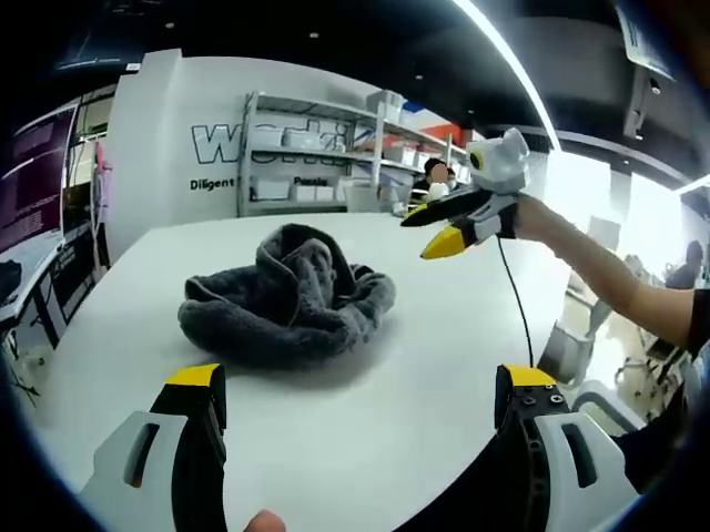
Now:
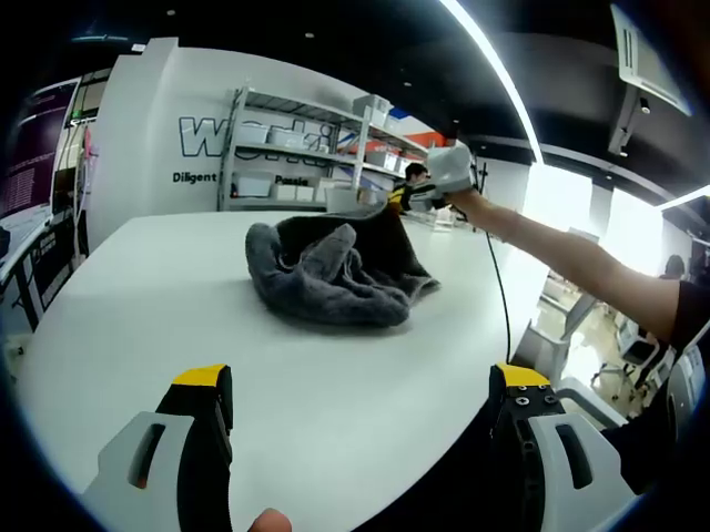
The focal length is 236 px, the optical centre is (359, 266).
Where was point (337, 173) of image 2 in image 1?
[356, 171]
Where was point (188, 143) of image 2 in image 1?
[202, 151]
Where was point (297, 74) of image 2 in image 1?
[307, 75]
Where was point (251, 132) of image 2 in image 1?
[265, 135]
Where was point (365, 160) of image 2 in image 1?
[383, 156]
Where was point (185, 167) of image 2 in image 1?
[202, 175]
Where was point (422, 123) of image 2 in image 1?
[437, 116]
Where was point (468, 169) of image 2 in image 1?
moved
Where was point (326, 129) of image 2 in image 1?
[341, 127]
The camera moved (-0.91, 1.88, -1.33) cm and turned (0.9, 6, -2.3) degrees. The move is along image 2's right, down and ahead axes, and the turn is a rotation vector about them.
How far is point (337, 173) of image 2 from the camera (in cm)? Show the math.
In image 1: (356, 171)
Lens distortion: small
With the camera's turn undone = (356, 171) rotated by (-0.9, -6, 2.3) degrees = (335, 174)
Disparity in x = 335 − 337 = -2 px, too small to triangulate
Depth ≈ 322.5 cm
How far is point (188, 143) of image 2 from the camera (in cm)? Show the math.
In image 1: (202, 151)
Lens distortion: too large to triangulate
Depth ≈ 178.8 cm
